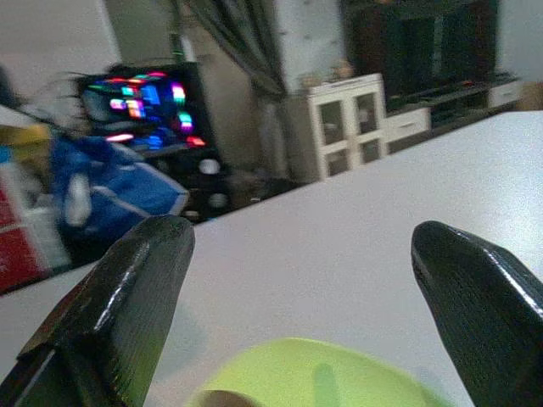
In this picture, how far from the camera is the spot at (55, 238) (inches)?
26.4 inches
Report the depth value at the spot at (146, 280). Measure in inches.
2.8 inches
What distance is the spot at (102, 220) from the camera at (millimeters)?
736 millimeters
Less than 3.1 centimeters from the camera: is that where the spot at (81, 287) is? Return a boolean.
false
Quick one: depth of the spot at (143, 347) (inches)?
2.8 inches
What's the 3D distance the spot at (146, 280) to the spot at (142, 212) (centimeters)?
76.3 centimeters
